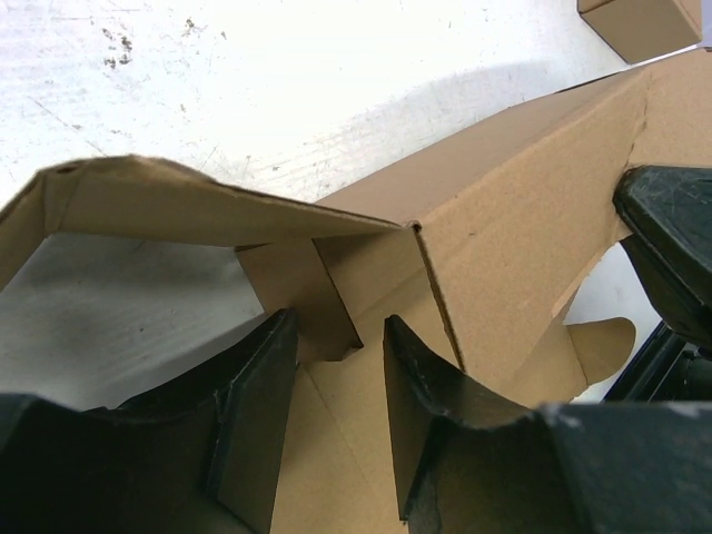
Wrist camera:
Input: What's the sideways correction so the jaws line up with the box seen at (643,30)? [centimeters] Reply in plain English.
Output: Measured sideways from the fingers, the position of the box seen at (643,30) is 22.4 centimeters to the right.
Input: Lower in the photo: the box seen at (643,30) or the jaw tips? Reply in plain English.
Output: In the photo, the jaw tips appear lower than the box seen at (643,30).
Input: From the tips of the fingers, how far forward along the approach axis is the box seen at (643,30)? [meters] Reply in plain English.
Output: The box seen at (643,30) lies ahead of the gripper tips, along the gripper axis, by 0.277 meters.
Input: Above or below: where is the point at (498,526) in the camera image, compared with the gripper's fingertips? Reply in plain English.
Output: In the camera image, the point at (498,526) is below the gripper's fingertips.
